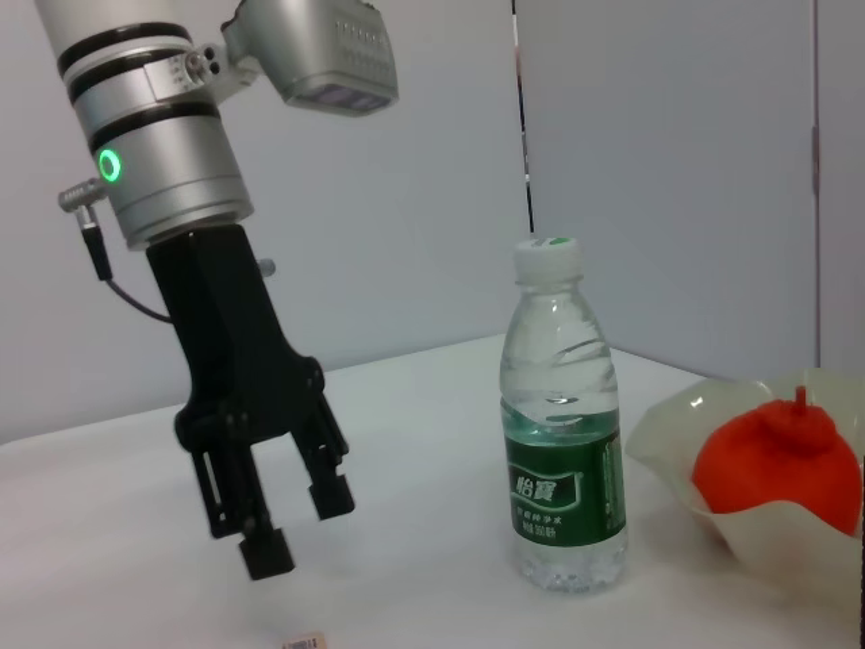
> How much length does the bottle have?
Roughly 181 mm
